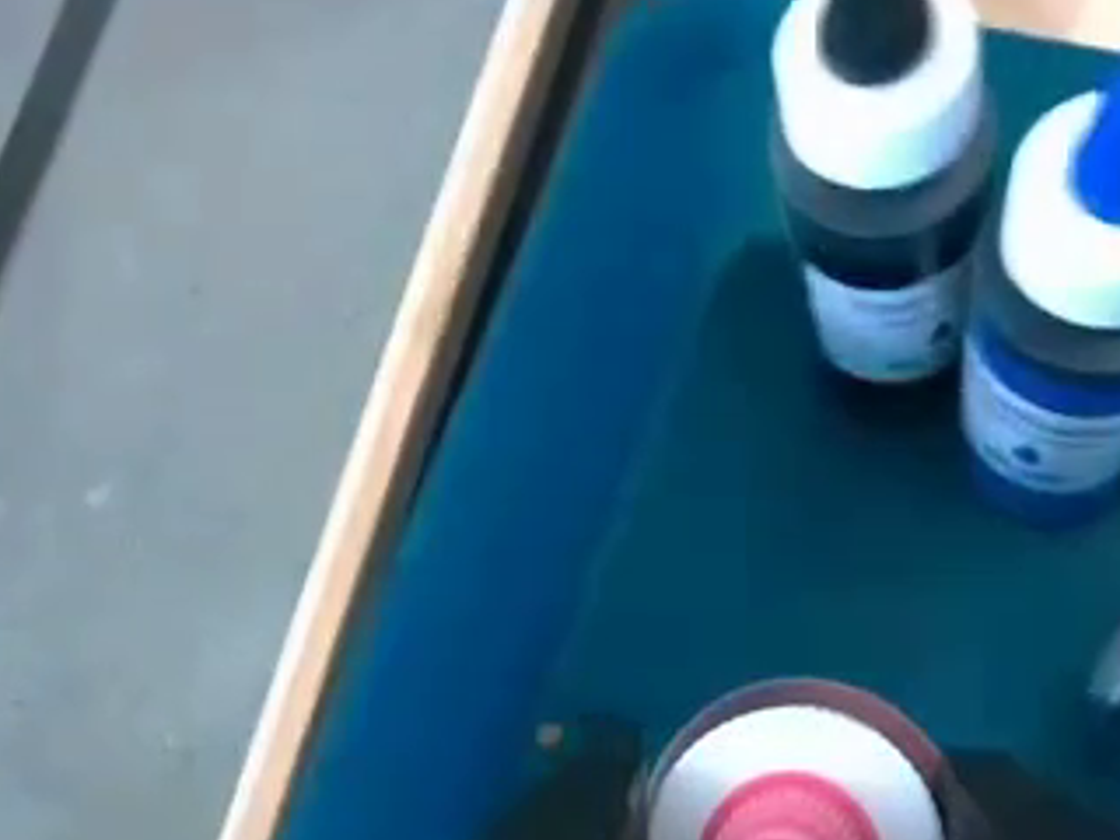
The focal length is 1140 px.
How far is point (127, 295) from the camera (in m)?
1.31
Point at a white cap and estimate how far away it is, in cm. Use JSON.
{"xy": [880, 134], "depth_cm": 15.5}
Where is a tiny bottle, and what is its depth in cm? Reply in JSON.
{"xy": [880, 43], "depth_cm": 15.0}
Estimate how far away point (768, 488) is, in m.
0.24
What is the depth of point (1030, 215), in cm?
14.8
